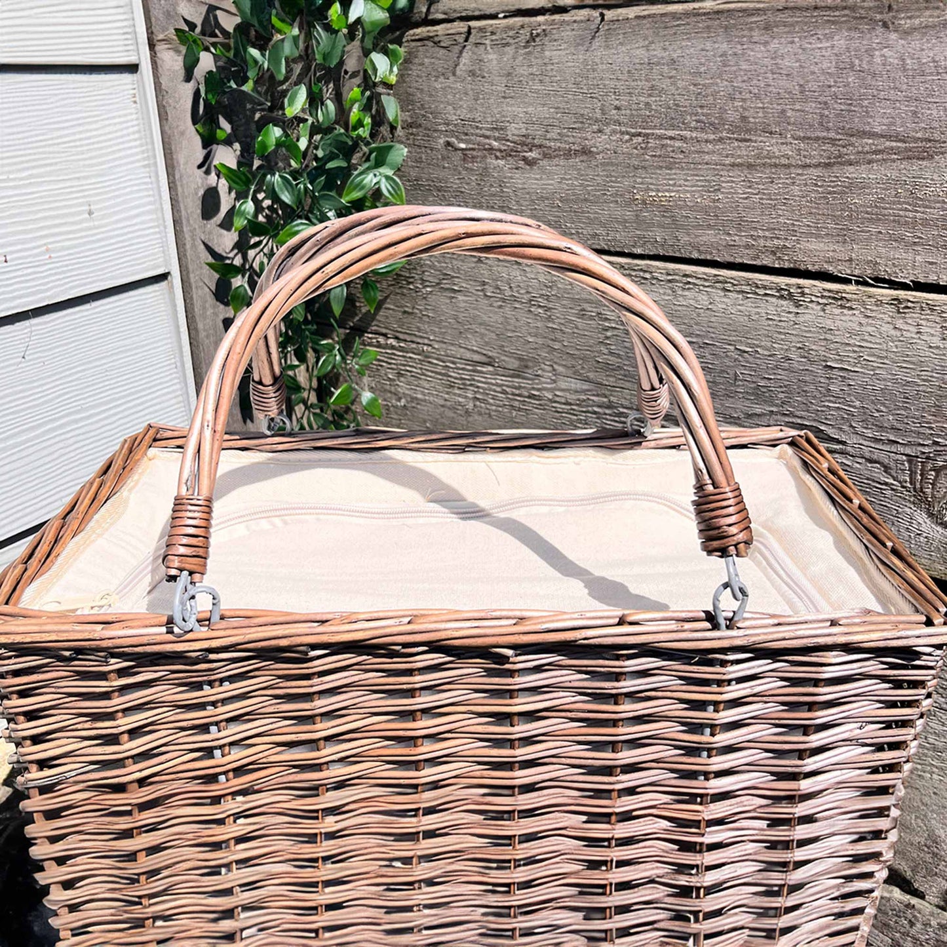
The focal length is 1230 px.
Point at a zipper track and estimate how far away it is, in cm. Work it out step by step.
Pixel: (498, 508)
Endpoints: (146, 559), (799, 570)
Apparent span = sqrt((799 - 146)**2 + (570 - 559)**2) = 653 px
Real span ~ 34.8 cm
Distance from the camera = focal length * real span / apparent span = 1230 * 34.8 / 653 = 65.5 cm
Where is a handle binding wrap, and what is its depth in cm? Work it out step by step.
Pixel: (189, 536)
Endpoints: (176, 578), (194, 495)
Apparent span = sqrt((194 - 176)**2 + (578 - 495)**2) = 85 px
Real span ~ 3.4 cm
Distance from the camera = focal length * real span / apparent span = 1230 * 3.4 / 85 = 49.2 cm
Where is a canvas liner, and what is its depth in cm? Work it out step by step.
Pixel: (472, 538)
Endpoints: (81, 538), (857, 538)
Apparent span = 857 - 81 = 776 px
Real span ~ 39.4 cm
Distance from the camera = focal length * real span / apparent span = 1230 * 39.4 / 776 = 62.5 cm
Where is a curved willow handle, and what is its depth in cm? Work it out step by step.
Pixel: (429, 240)
Endpoints: (216, 354), (694, 359)
Apparent span = sqrt((694 - 216)**2 + (359 - 354)**2) = 478 px
Real span ~ 20.5 cm
Distance from the camera = focal length * real span / apparent span = 1230 * 20.5 / 478 = 52.8 cm
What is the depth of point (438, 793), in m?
0.522
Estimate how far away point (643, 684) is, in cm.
50.5
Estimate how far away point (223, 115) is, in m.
0.816
